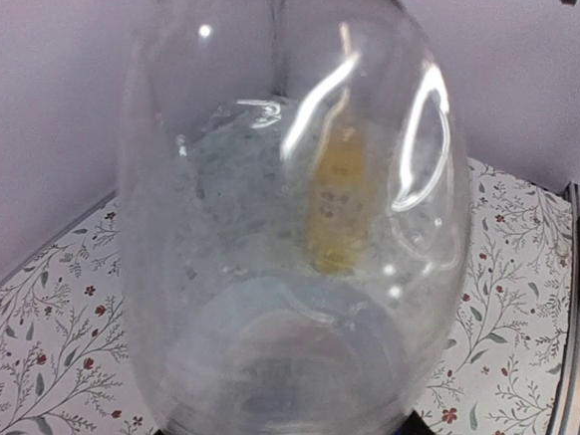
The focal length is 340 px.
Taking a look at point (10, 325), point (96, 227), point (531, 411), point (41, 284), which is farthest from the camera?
point (96, 227)

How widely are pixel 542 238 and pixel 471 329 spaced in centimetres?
23.3

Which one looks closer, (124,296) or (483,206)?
(124,296)

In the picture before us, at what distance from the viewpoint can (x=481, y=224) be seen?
468mm

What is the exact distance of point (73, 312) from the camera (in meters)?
0.38

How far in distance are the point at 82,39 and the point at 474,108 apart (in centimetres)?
70.8

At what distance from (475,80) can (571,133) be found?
22.4 cm

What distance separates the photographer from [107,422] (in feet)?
0.92

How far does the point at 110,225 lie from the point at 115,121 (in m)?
0.18

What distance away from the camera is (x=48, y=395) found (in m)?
0.29

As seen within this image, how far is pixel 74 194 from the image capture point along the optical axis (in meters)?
0.50

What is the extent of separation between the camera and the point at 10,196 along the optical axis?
394 mm

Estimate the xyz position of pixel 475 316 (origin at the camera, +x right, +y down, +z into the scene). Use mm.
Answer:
(226, 122, 361)

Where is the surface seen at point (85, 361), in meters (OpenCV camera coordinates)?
(-0.241, 0.171, 0.327)

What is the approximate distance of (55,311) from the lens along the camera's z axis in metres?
0.37

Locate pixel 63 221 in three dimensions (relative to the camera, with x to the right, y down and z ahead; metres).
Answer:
(-0.388, 0.009, 0.495)

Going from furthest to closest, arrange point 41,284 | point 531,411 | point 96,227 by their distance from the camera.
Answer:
point 96,227 → point 41,284 → point 531,411

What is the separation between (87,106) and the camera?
1.487 feet

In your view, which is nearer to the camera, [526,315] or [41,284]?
[526,315]

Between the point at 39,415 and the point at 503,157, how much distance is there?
2.886 ft

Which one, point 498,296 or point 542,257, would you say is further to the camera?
point 542,257

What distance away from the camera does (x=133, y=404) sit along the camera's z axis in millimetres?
297

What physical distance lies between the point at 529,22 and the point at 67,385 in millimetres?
869
